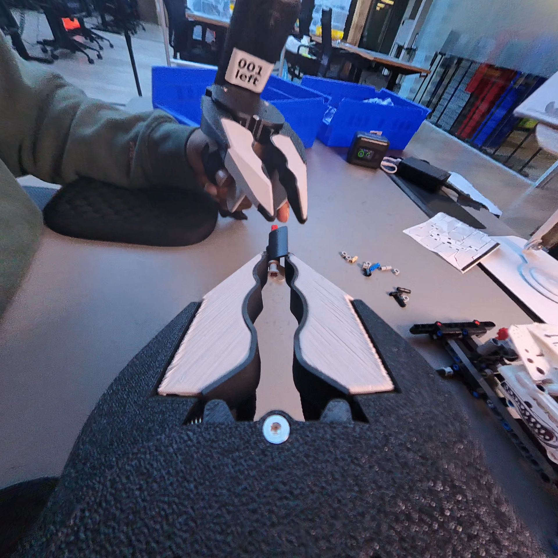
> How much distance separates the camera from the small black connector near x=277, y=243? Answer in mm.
139 mm.
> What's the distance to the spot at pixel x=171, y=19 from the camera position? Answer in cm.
213.0 cm.
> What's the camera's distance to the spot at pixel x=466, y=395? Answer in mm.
212 mm.
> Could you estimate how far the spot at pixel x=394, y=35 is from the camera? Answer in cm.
486.4 cm.
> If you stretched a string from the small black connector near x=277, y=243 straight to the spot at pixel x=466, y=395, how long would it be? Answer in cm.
22.5 cm.
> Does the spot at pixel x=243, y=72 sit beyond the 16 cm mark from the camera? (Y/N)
Y.
